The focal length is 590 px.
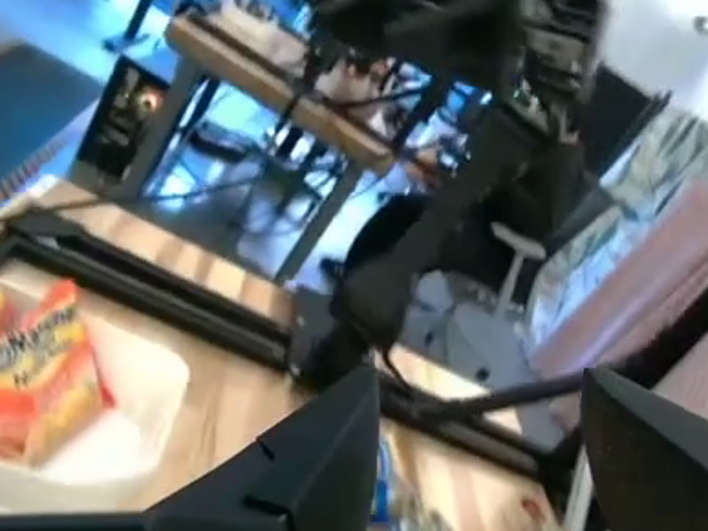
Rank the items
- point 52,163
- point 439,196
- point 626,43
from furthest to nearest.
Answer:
point 626,43, point 52,163, point 439,196

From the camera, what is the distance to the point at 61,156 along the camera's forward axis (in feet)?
7.71

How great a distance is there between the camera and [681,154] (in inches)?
115.01

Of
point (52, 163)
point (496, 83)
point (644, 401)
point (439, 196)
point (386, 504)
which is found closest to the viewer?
point (644, 401)

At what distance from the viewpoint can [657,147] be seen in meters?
2.95

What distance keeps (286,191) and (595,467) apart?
3.02m

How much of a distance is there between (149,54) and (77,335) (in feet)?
7.14

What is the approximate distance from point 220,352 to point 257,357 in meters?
0.04

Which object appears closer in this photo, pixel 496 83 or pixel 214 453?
pixel 496 83

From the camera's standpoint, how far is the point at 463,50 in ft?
1.11

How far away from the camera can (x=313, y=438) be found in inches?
3.00

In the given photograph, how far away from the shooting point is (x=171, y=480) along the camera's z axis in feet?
1.71

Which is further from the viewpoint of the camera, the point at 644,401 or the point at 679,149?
the point at 679,149

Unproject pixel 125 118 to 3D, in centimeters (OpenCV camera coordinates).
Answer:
(-82.0, -53.3, 229.2)

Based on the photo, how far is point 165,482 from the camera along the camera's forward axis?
20.33 inches

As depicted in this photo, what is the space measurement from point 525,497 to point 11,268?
686mm

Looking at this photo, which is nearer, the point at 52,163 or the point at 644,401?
the point at 644,401

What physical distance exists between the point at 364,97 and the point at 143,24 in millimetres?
2124

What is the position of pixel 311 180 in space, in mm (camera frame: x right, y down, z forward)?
(-208, -447, 3212)

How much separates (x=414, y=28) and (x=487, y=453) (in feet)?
2.18

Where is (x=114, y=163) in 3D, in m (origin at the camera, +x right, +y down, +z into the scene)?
(-0.882, -0.376, 2.349)

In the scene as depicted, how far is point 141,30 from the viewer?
366.7 cm

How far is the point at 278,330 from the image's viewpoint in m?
0.76
